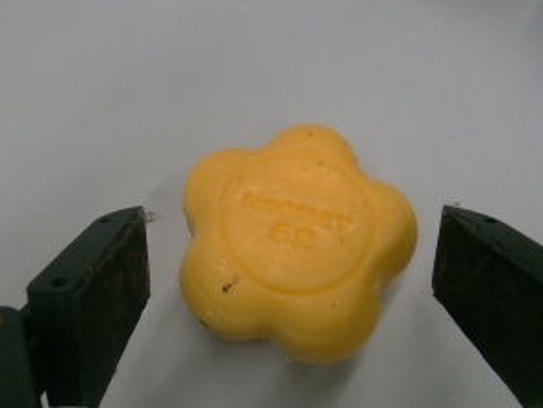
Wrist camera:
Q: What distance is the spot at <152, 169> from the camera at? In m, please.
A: 0.144
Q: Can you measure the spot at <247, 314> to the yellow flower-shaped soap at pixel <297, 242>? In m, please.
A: 0.021
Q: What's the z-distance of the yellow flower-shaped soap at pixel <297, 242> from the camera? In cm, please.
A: 9.9
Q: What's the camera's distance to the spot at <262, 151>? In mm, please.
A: 114
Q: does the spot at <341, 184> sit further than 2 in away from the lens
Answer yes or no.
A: yes
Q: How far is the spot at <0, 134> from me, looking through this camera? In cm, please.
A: 14.8
